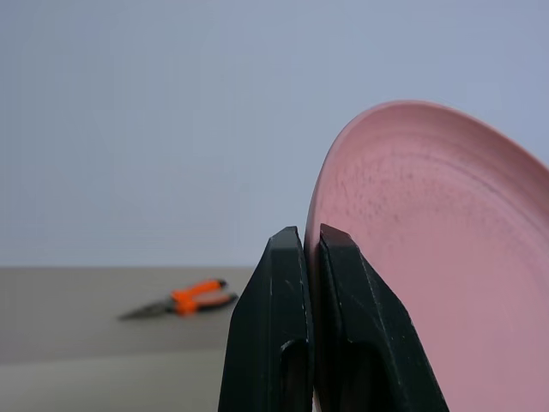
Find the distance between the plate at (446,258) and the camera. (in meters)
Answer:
0.149
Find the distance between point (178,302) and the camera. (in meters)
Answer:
0.455
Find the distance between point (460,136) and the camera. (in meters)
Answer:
0.175
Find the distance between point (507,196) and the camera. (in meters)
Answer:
0.188
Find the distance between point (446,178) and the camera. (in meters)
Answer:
0.171
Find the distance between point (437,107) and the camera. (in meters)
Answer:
0.165
